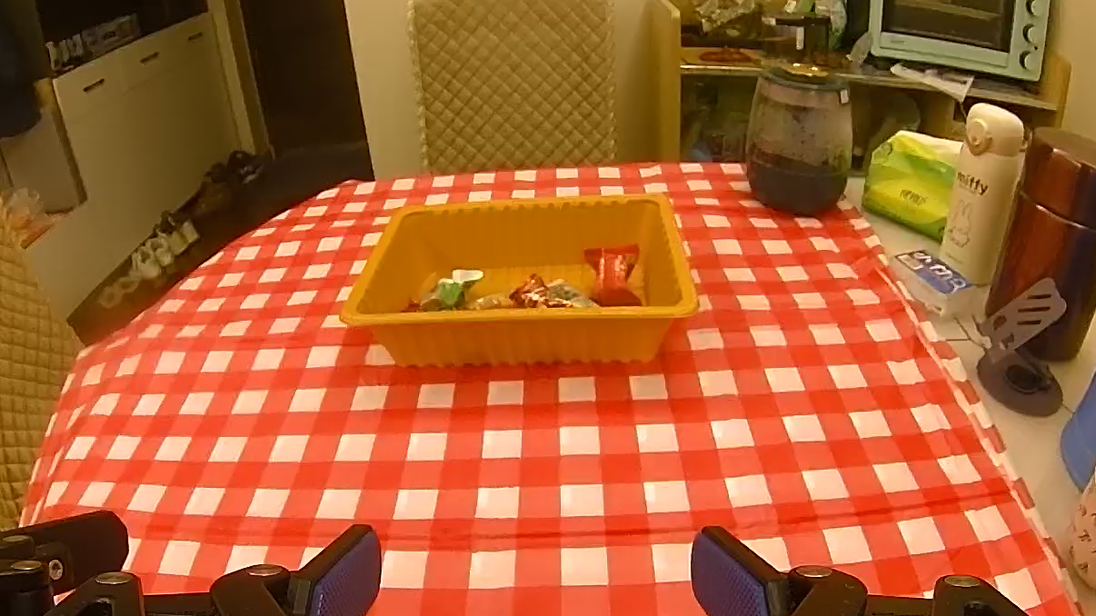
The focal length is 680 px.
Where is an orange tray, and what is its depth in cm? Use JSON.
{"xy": [510, 240], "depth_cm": 66.5}
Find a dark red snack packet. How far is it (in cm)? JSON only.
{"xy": [611, 265], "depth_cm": 60.0}
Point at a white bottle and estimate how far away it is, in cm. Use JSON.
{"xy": [990, 163], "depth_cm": 53.2}
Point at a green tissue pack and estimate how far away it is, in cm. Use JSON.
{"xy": [909, 174], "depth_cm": 69.6}
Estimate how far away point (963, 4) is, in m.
1.075
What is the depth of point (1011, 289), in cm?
52.4
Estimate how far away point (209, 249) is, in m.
2.550
